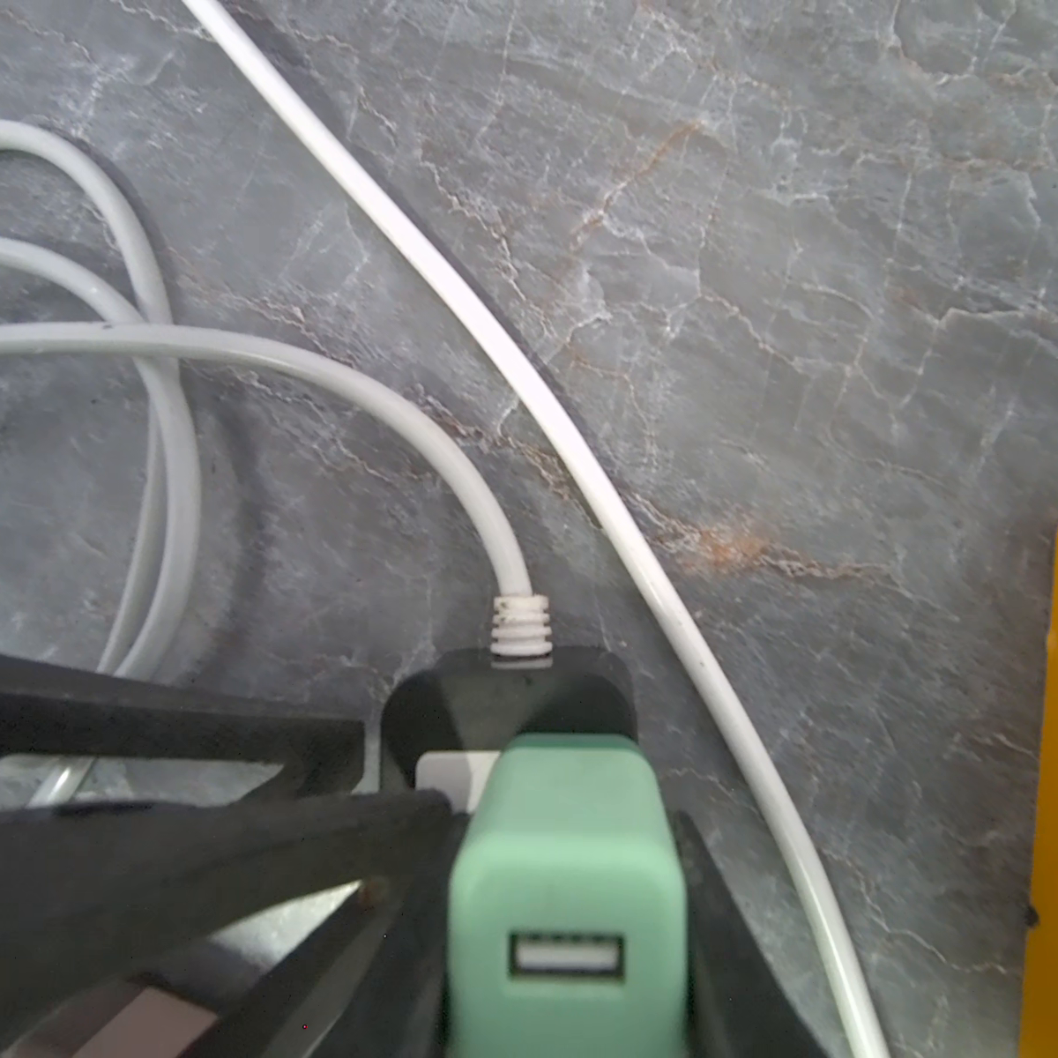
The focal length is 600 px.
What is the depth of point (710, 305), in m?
0.149
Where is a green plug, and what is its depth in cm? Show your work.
Location: (569, 949)
Opposite edges: (450, 896), (685, 896)
Size in pixels = 685 − 450 = 235 px
True size ≈ 2.5 cm
Distance from the camera = focal length × true size ÷ size in pixels = 600 × 2.5 ÷ 235 = 6.4 cm
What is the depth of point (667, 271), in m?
0.151
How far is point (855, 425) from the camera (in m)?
0.143
